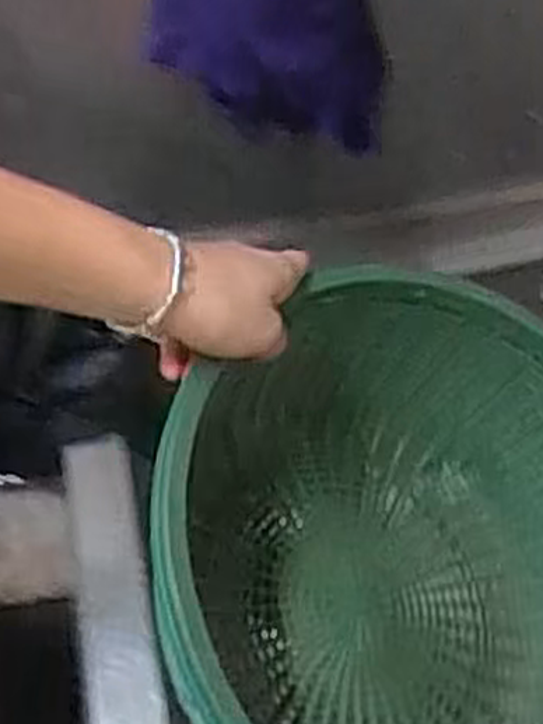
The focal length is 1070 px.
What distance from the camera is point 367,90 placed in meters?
0.528

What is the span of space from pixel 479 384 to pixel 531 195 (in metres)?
0.146

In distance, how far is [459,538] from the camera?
0.659 meters

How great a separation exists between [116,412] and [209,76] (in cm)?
21.1

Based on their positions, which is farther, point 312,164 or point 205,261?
point 312,164

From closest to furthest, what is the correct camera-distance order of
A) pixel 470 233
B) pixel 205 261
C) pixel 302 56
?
pixel 205 261 → pixel 302 56 → pixel 470 233

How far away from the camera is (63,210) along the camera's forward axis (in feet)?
1.378

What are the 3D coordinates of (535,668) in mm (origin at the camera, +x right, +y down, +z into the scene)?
(149, 172, 627)

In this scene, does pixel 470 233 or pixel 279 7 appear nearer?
pixel 279 7

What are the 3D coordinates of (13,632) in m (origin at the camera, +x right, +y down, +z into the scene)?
(-0.146, 0.152, 0.616)

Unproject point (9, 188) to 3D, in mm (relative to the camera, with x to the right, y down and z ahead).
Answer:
(-104, -69, 418)

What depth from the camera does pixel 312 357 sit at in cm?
62.3

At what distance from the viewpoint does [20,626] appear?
2.026ft

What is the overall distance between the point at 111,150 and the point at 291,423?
18.9 cm

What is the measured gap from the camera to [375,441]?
65.0 cm

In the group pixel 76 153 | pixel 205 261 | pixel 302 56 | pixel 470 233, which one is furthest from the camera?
pixel 470 233

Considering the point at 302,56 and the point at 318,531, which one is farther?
the point at 318,531

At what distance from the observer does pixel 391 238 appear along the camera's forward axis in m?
0.693

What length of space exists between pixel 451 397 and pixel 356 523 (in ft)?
0.303

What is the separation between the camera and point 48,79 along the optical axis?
55.0 cm

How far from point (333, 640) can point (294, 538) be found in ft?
0.193

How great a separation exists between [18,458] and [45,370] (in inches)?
2.45

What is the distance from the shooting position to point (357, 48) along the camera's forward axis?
528 mm
